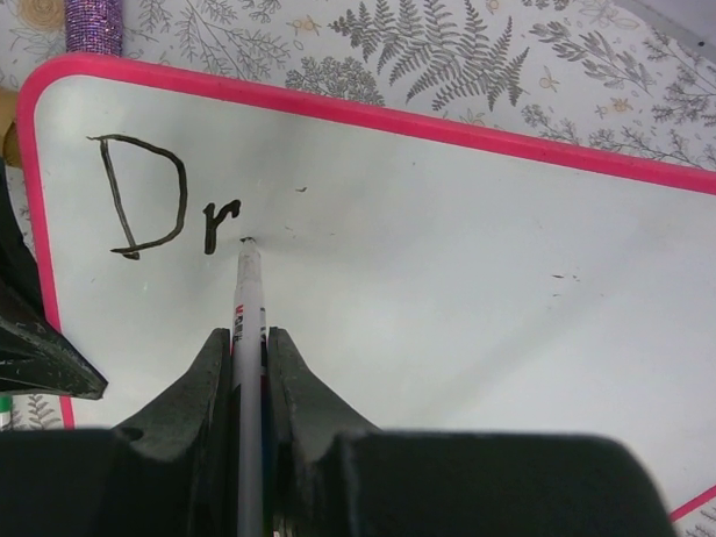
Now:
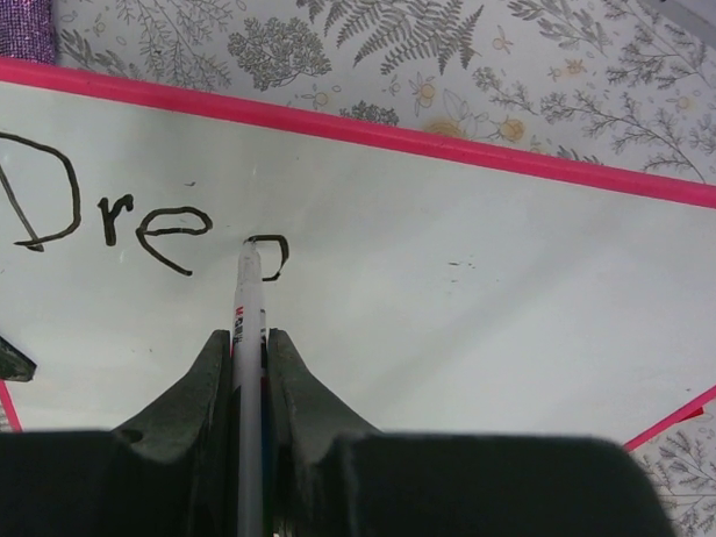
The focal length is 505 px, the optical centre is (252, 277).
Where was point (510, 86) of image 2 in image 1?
[559, 123]
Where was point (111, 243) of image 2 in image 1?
[209, 251]
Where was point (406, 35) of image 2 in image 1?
[455, 74]
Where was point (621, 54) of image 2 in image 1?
[665, 93]
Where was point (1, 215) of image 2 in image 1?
[104, 221]
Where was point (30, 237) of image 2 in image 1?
[128, 244]
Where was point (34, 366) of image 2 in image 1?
[105, 384]
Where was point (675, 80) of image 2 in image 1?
out of view
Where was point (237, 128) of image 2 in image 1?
[355, 132]
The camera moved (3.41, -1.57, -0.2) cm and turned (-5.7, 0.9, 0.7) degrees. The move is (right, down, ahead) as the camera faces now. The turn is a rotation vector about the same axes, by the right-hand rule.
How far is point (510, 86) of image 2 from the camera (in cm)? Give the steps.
Match in image 1: (559, 123)
Lens distortion: small
Without the rotation = (559, 123) rotated by (5.7, -0.9, -0.7) degrees = (557, 64)
Shift in x = 557 - 510 = 47 px
Pixels from centre = 557 - 252 = 305 px
Depth = (focal length * move right - pixels from centre * move ahead) / shift = (505 * 3.41 - 305 * (-0.2)) / 47 = (1722.05 - (-61)) / 47 = 1783.05 / 47 = 37.9 cm
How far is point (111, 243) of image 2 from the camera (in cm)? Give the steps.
Match in image 1: (209, 251)
Lens distortion: small
Without the rotation = (209, 251) rotated by (5.7, -0.9, -0.7) degrees = (200, 201)
Shift in x = 200 - 111 = 89 px
Pixels from centre = 200 - 252 = -52 px
Depth = (focal length * move right - pixels from centre * move ahead) / shift = (505 * 3.41 - (-52) * (-0.2)) / 89 = (1722.05 - 10.4) / 89 = 1711.65 / 89 = 19.2 cm
